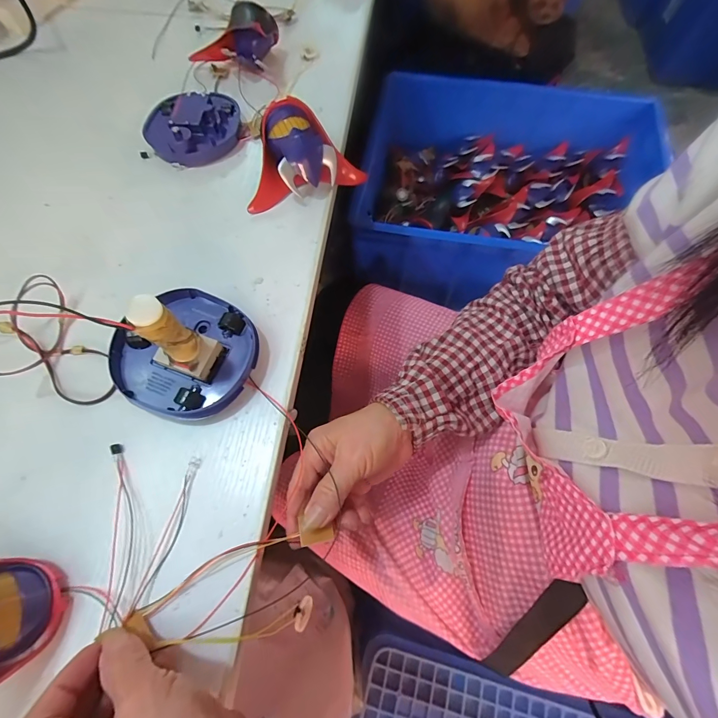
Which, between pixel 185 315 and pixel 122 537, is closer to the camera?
pixel 122 537

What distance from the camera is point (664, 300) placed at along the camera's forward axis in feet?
0.64

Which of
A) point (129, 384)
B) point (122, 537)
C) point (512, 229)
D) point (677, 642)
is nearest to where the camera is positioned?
point (677, 642)

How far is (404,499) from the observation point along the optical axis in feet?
1.34

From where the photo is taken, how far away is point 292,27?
1.675ft

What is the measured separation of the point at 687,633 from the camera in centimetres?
15.1

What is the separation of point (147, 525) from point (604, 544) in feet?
0.97

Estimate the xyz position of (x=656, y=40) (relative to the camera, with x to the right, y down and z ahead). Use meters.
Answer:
(1.253, -1.342, 1.500)

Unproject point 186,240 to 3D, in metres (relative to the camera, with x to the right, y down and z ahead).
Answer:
(-0.180, -0.124, 0.373)

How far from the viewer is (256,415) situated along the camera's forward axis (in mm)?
297

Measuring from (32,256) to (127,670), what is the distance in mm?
377

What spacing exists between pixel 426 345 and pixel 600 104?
2.310 feet

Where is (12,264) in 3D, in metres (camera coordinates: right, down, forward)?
(-0.348, -0.094, 0.357)

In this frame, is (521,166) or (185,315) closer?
(185,315)

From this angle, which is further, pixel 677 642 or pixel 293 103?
pixel 293 103

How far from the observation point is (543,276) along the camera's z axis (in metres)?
0.33

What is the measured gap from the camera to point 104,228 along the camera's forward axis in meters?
0.38

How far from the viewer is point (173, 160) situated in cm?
39.5

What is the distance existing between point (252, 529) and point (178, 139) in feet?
1.29

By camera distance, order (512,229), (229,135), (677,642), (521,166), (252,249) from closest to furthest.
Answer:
1. (677,642)
2. (252,249)
3. (229,135)
4. (512,229)
5. (521,166)

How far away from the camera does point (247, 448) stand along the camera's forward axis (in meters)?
0.29

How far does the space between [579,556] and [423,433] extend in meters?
0.13

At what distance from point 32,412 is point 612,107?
999 mm
